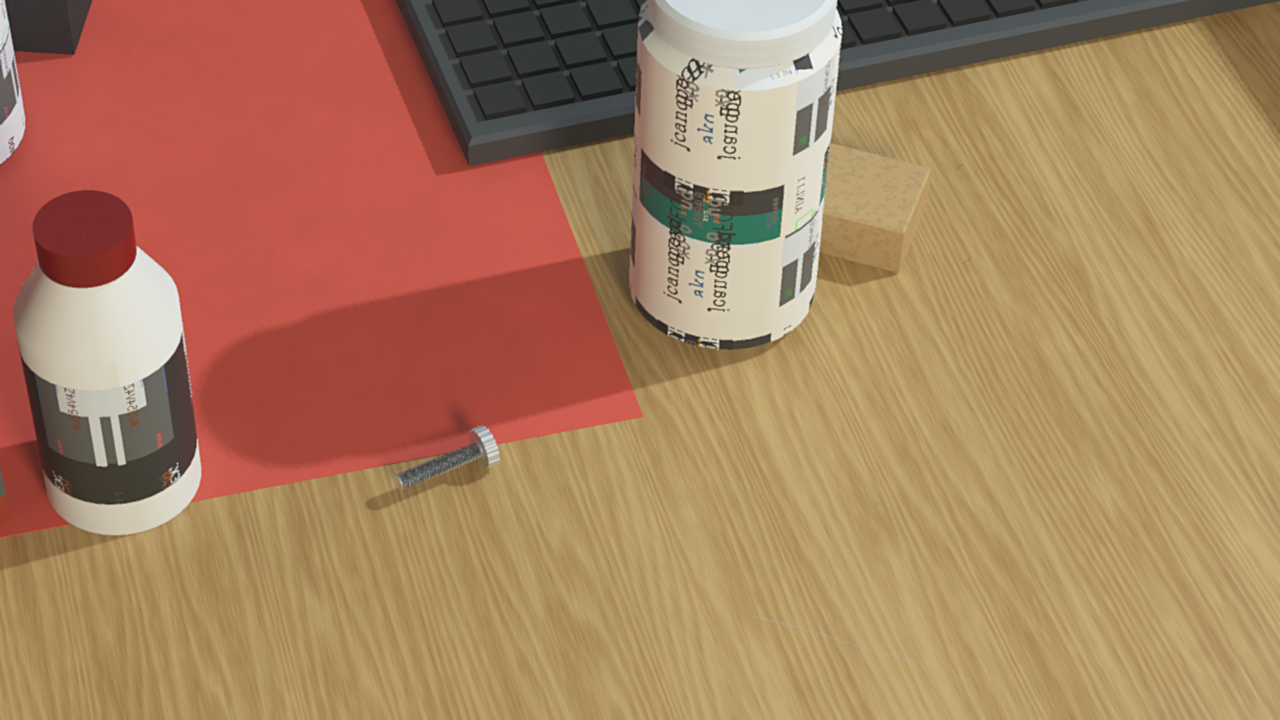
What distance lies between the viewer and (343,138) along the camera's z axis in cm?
102.7

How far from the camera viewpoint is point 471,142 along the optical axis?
1.009 m

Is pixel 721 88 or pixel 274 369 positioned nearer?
pixel 721 88

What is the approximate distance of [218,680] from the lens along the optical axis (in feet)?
2.784

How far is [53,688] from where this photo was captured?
845mm

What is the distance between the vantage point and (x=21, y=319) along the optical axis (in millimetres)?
838

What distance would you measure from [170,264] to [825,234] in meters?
0.236

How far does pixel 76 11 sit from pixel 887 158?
1.050 feet

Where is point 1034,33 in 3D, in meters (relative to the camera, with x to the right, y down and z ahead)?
(0.155, -0.128, 1.065)

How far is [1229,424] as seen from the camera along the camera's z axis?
93.7 cm

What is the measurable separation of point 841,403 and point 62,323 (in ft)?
0.888

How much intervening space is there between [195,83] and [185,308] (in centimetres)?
12.3

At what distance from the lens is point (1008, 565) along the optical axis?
0.890 metres

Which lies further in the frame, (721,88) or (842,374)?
(842,374)

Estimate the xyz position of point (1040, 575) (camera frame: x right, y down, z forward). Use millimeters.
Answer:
(131, 70, 888)

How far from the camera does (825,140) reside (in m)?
0.903

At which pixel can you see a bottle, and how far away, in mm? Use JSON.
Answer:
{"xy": [106, 370], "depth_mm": 834}

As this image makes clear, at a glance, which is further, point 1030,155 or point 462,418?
point 1030,155
